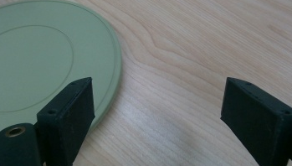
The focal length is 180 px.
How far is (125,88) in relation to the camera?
0.509 feet

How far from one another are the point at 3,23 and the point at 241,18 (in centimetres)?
24.7

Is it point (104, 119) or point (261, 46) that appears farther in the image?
point (261, 46)

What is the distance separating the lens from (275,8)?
21.1 centimetres

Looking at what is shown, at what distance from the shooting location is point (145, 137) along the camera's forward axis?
0.451 ft

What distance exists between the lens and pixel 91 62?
15.5cm

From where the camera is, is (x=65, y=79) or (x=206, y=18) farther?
(x=206, y=18)

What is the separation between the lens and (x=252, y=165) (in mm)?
132

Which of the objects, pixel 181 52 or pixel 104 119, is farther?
pixel 181 52

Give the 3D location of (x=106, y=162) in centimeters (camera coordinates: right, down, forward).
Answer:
(-2.7, 5.6, 12.8)

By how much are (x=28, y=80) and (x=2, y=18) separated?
0.275ft

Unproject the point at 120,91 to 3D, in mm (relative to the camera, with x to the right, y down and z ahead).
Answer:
(-22, 7, 154)

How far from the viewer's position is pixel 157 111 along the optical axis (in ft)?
0.483

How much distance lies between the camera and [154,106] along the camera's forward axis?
5.85 inches

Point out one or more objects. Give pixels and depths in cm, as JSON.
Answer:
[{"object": "brass-coloured metal insert", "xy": [15, 132], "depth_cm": 6.1}]

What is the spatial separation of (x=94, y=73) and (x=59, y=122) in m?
0.093

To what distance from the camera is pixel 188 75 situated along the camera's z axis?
0.537 feet

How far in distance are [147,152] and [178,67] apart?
78 mm
